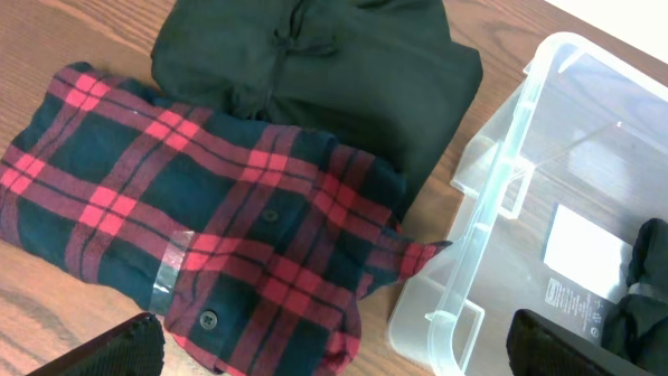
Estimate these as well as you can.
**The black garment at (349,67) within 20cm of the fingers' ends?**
No

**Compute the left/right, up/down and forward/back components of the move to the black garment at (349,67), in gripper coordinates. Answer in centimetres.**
Right 2cm, up 4cm, forward 27cm

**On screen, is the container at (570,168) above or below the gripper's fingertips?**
Above

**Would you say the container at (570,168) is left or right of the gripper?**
Right

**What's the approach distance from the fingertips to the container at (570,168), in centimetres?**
Roughly 27cm

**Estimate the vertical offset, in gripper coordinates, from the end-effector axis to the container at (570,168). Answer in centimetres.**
Down 6cm

